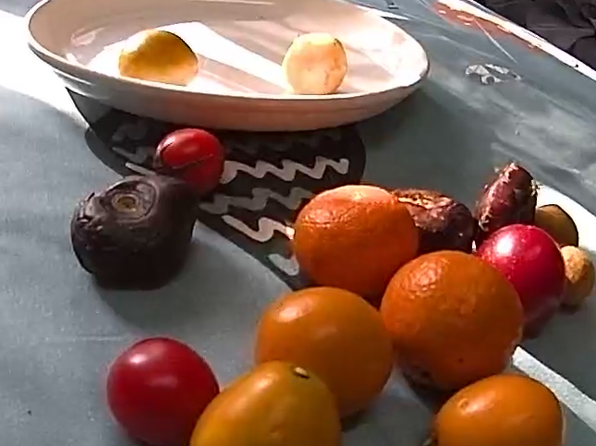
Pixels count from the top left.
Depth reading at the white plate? 40.4 cm.
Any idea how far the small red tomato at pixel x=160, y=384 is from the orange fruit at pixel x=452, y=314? 8.2 cm.
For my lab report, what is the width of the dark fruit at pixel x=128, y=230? 4.2 cm.
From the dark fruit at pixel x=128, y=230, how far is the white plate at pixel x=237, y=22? 29.4 cm.
